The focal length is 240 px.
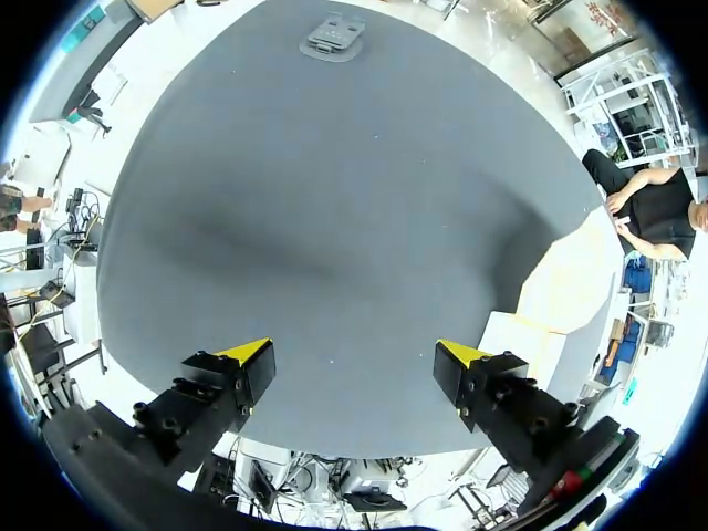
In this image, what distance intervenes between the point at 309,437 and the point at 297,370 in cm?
10.8

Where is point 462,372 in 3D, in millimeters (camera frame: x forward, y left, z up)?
(74, -40, -42)

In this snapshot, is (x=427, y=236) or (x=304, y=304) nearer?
(x=304, y=304)

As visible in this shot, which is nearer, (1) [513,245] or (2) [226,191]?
(2) [226,191]

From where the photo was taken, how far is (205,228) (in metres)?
0.21

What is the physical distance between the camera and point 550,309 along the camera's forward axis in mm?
223

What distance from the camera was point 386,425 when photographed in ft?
0.81

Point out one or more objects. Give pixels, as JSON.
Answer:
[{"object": "small grey phone stand", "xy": [332, 31]}]

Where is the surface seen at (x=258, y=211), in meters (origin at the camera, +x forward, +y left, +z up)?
(0.217, 0.098, 0.048)

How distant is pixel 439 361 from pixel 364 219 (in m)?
0.17

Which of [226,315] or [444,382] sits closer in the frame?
[444,382]

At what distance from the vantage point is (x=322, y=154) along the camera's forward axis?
0.23 meters

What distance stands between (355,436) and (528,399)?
0.28m

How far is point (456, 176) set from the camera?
258 mm

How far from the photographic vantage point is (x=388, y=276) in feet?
0.80

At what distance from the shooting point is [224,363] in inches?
2.73

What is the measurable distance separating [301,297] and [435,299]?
0.15m

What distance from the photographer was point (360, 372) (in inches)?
9.44
